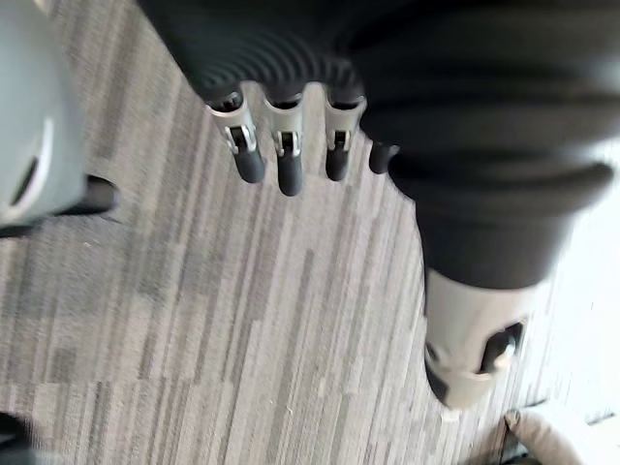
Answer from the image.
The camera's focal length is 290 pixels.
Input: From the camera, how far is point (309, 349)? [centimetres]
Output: About 77.3 centimetres.
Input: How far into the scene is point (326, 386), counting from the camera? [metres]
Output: I'd say 0.819 metres.
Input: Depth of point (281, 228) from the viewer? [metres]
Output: It's 0.685 metres away.
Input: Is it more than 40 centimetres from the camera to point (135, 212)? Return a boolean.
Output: true
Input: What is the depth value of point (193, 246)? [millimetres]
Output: 594 millimetres, roughly.
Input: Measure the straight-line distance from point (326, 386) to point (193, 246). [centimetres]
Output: 53.2 centimetres
